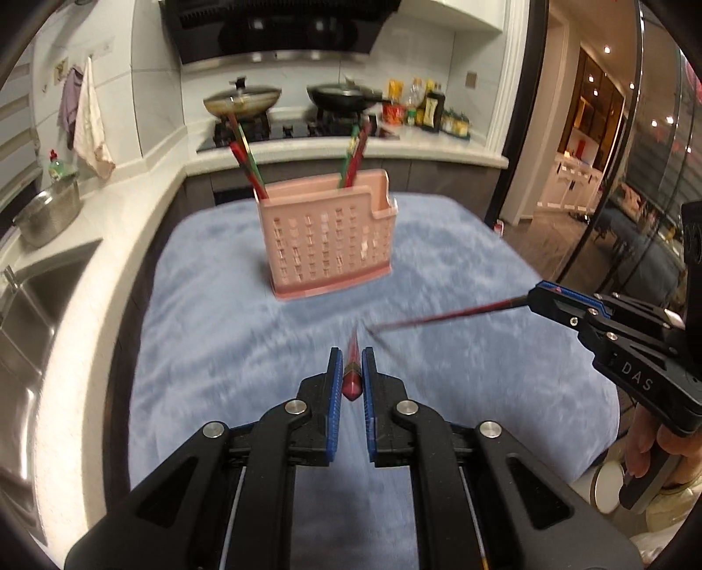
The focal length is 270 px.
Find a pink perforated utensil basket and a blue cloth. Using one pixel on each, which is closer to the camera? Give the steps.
Pink perforated utensil basket: pixel (327, 236), depth ~ 33.6 cm
Blue cloth: pixel (225, 353), depth ~ 30.1 cm
Compare the depths: 30.1 < 33.6
Closer to the camera: blue cloth
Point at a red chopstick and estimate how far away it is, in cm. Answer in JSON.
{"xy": [364, 135], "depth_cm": 33.9}
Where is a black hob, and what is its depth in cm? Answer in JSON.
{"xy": [259, 129], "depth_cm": 90.3}
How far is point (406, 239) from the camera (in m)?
0.494
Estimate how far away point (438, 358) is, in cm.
31.8
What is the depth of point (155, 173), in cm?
61.8
